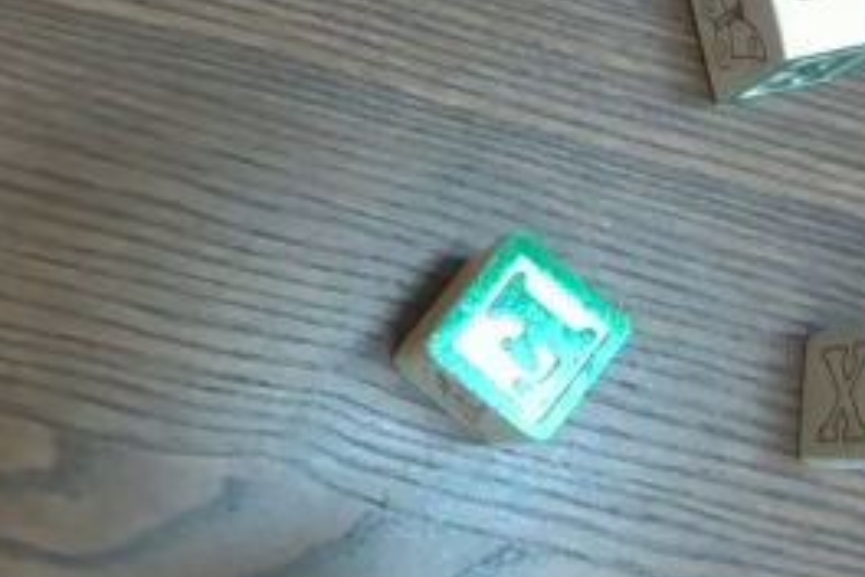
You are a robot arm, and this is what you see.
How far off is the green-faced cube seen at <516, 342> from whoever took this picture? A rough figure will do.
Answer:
about 0.20 meters
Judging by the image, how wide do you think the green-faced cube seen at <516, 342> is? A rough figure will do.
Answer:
about 0.03 meters
